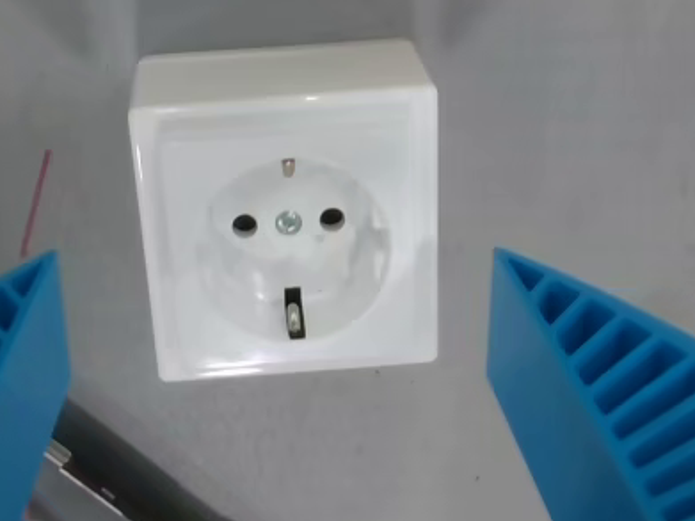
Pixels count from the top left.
### Depth comparison between the spot at pixel (379, 509) and the spot at pixel (420, 50): which is farther?
the spot at pixel (379, 509)

### Estimate depth: the spot at pixel (640, 192). Use centimeters.
27.5 cm

### depth from camera for the spot at pixel (77, 13)
Use centimeters.
24.5 cm

### Now find how far the spot at pixel (479, 95) is from the spot at pixel (420, 50). Use centimeters.
1.8 cm

### From this vantage point, how far off is the spot at pixel (688, 264)? Use centimeters.
28.4 cm

### Give me the depth of the spot at pixel (479, 95). Use centimeters.
26.1 cm

### Please report the distance between the lens and the spot at pixel (633, 146). Use centimeters.
27.0 cm

